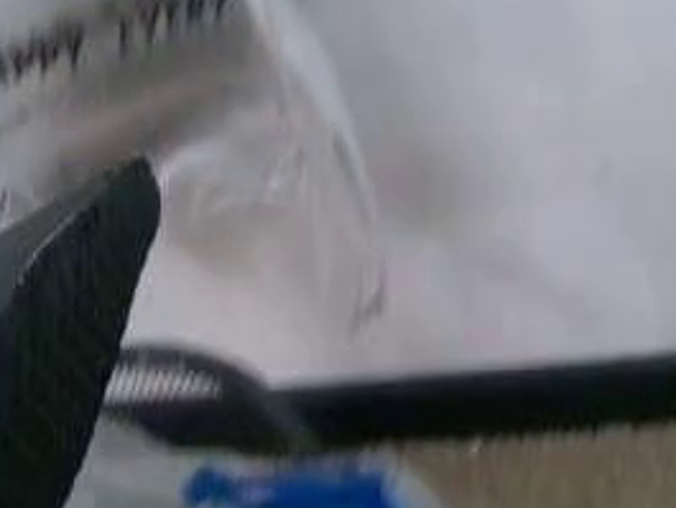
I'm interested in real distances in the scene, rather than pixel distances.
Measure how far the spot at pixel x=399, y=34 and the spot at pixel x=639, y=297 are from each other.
roughly 20.9 cm
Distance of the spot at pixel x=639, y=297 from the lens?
roughly 53.1 cm
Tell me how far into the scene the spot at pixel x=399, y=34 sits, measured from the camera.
roughly 47.1 cm
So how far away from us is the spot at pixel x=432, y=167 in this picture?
roughly 51.1 cm
